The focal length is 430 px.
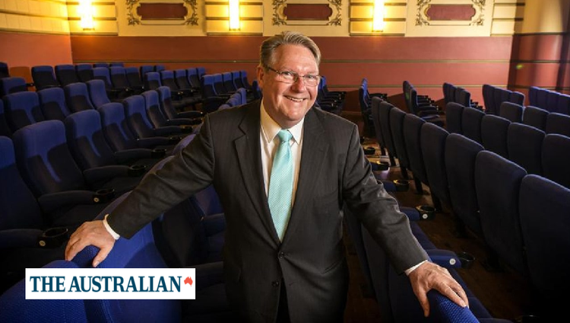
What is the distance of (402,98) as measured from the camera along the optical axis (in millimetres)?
7184

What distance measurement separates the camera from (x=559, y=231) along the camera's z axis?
1.24 metres

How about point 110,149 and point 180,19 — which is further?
point 180,19

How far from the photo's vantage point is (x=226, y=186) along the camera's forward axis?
101 centimetres

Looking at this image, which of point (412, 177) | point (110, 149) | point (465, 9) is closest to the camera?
point (110, 149)

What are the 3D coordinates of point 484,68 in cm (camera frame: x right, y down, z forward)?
(325, -150, 700)

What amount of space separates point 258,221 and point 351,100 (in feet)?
21.3

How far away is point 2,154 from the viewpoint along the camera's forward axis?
5.54 feet

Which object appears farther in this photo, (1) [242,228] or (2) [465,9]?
(2) [465,9]

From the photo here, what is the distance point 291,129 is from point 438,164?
1457 mm

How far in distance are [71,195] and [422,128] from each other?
6.00ft

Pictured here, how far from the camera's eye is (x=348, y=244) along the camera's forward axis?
234 cm

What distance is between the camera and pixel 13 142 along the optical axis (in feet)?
6.02

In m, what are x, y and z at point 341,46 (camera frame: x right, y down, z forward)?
(0.92, -1.86, 6.99)

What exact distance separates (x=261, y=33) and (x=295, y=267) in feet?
21.2

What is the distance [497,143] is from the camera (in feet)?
8.87

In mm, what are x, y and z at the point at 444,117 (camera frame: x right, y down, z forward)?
(2343, -643, 6324)

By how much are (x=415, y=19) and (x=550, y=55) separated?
205 centimetres

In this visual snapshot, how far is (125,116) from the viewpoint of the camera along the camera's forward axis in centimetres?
309

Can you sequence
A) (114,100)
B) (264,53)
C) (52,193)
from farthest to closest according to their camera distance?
(114,100), (52,193), (264,53)

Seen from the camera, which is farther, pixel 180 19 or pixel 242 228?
pixel 180 19

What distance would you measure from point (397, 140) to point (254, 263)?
2282mm

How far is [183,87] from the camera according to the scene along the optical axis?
625cm
